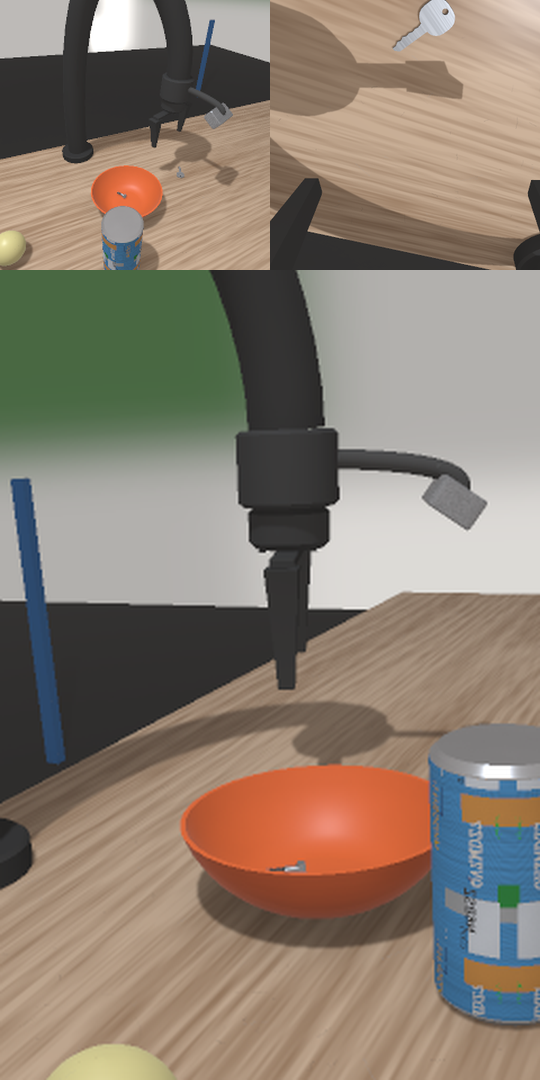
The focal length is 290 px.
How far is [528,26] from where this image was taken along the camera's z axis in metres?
0.182

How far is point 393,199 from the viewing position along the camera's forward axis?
0.957 feet

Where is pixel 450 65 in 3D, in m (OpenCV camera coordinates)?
(0.033, -0.049, 0.203)

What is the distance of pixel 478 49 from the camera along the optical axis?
195mm

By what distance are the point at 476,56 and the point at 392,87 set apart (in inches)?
2.56

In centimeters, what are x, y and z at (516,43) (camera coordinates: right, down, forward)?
(7.6, -6.2, 18.9)

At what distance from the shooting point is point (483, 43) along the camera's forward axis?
19.2 centimetres

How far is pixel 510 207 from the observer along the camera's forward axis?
0.947ft

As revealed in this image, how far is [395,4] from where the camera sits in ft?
0.600

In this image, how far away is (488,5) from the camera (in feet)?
0.582

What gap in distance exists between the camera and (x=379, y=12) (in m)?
0.187

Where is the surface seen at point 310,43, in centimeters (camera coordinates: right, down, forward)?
(-6.3, -6.2, 20.3)

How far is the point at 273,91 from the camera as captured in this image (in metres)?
0.228

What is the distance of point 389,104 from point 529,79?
0.107m
